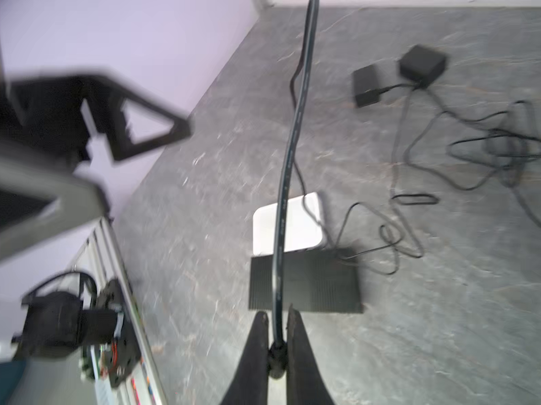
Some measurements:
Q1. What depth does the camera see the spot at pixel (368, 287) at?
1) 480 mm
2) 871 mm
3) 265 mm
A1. 3

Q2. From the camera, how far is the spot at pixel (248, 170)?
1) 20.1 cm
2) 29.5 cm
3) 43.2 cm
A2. 3

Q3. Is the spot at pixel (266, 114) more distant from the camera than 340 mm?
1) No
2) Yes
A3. 2

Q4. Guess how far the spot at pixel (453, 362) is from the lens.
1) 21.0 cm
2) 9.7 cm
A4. 1

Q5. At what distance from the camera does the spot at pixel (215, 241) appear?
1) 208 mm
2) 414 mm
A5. 2

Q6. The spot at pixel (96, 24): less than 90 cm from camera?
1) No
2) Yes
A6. 2

